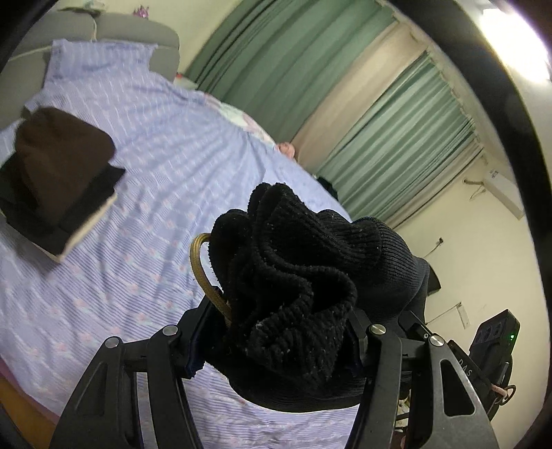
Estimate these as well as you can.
Say which is more distant from the camera: the spot at pixel (270, 117) or the spot at pixel (404, 204).
The spot at pixel (404, 204)
How do the spot at pixel (279, 179) and the spot at pixel (340, 202) compare, which is closer to the camera?
The spot at pixel (279, 179)
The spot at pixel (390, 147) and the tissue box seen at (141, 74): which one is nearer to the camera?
There isn't a tissue box in this view.
